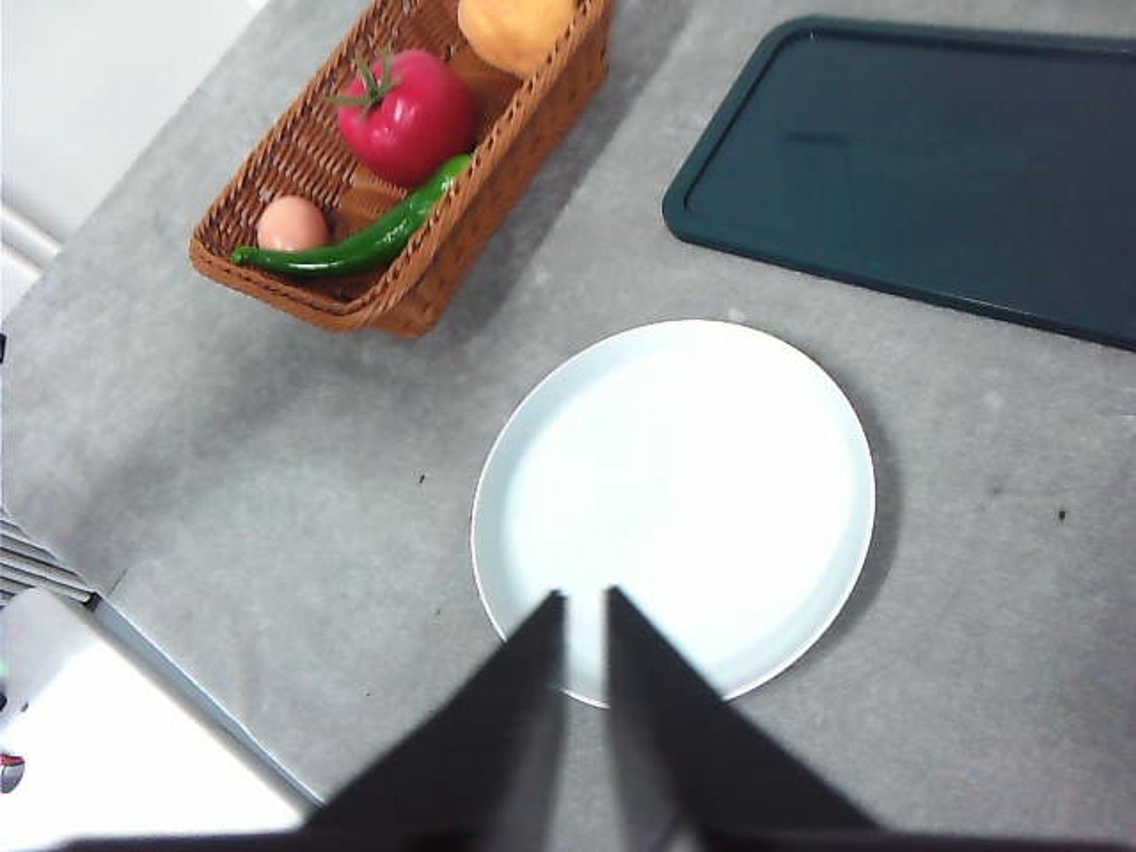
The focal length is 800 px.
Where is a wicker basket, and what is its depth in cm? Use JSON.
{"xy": [465, 233], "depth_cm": 47.3}
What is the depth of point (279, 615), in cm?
43.2
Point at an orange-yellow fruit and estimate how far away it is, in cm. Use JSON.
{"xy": [512, 27], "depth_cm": 48.3}
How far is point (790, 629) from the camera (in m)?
0.317
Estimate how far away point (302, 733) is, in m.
0.392
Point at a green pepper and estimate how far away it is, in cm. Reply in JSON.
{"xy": [357, 240], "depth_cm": 49.8}
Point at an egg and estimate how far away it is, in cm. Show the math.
Location: (293, 224)
Edges: (258, 221), (327, 225)
Size in pixels = sqrt((327 - 258)^2 + (225 - 221)^2) = 69 px
True size ≈ 4.5 cm
Depth = focal length * true size / size in pixels = 800 * 4.5 / 69 = 52.2 cm
